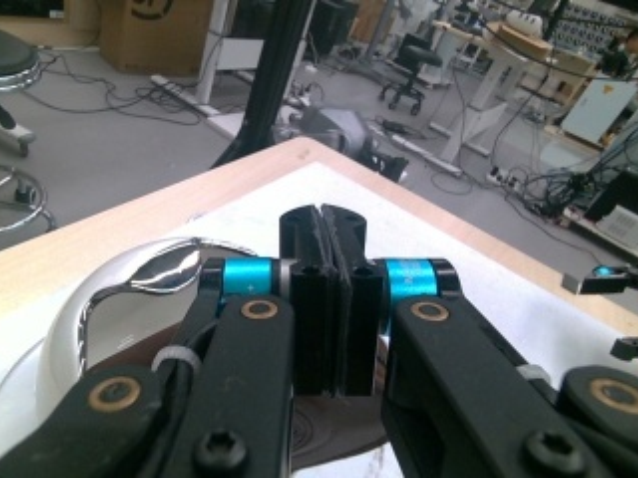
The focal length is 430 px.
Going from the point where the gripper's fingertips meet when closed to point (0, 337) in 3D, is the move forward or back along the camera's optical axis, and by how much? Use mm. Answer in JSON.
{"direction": "forward", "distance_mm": 137}

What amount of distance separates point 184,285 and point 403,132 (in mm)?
2977

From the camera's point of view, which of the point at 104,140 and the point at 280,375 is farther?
the point at 104,140

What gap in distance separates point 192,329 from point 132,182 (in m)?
1.572

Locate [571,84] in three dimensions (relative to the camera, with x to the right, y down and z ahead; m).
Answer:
(2.326, -1.435, 4.209)

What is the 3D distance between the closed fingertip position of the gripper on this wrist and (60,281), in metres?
0.283

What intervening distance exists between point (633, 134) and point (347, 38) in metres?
2.264

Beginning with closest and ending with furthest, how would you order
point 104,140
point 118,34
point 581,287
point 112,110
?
point 581,287, point 104,140, point 112,110, point 118,34

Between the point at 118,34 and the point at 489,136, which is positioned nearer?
the point at 118,34

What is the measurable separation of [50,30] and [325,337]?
2719 millimetres

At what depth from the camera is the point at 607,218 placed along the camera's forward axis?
2.481 m

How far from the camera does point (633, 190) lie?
242.7 cm

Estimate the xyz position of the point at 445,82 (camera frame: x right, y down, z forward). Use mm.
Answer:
(1037, -1297, 3679)

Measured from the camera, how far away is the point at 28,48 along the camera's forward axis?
88.7 centimetres

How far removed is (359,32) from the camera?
12.925ft

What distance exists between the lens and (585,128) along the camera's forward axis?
13.785 ft

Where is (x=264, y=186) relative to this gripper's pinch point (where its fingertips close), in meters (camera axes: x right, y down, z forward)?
(-0.066, -0.071, 0.400)

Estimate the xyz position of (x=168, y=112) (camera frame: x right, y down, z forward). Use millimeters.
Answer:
(-734, -616, 2046)

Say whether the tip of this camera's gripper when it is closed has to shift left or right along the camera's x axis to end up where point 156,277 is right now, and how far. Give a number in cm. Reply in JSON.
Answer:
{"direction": "left", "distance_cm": 7.0}

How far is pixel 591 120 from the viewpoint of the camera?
4.156m

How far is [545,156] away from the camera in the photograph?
3.520 metres

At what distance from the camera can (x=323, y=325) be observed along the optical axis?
0.086 metres

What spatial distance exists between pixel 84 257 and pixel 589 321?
0.555 metres

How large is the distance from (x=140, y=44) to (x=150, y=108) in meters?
0.480

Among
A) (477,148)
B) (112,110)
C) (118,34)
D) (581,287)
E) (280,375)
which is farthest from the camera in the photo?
(477,148)

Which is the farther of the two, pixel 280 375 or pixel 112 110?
pixel 112 110

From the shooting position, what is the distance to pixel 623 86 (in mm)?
3960
